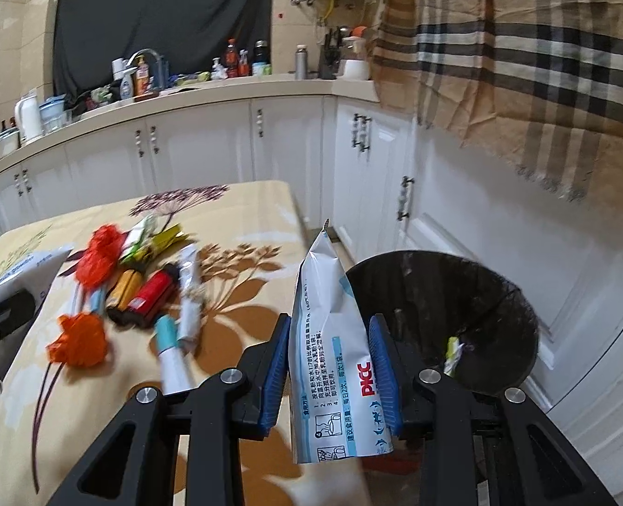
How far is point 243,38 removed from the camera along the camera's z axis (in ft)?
4.25

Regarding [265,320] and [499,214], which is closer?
[265,320]

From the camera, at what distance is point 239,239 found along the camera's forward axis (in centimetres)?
32.0

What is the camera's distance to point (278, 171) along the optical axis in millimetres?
1211

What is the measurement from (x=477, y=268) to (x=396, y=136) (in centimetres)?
44.8

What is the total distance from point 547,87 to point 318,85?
0.97 metres

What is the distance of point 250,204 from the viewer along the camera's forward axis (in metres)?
0.40

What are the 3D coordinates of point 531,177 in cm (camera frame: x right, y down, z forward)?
(27.9, -9.8, 27.7)

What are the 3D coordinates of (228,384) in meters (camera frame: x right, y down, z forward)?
(-0.023, 0.036, 0.071)

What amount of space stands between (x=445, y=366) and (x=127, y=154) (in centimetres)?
129.9

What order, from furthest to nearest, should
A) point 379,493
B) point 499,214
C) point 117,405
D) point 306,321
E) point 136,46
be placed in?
point 136,46 > point 379,493 > point 499,214 > point 117,405 > point 306,321

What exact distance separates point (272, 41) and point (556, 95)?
5.273 feet

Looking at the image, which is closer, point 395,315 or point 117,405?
point 117,405

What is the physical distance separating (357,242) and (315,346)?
40.49 inches

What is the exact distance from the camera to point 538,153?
0.841ft

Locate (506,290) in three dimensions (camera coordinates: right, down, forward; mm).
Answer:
(282, 55, 345)

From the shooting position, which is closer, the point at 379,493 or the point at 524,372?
the point at 524,372

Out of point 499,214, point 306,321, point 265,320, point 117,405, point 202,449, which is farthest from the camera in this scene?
point 499,214

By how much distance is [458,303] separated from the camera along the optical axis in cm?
42.1

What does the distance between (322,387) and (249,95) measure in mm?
1133

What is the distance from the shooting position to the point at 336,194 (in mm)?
1293

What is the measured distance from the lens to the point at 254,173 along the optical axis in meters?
1.19

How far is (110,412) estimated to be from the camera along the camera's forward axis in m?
0.14
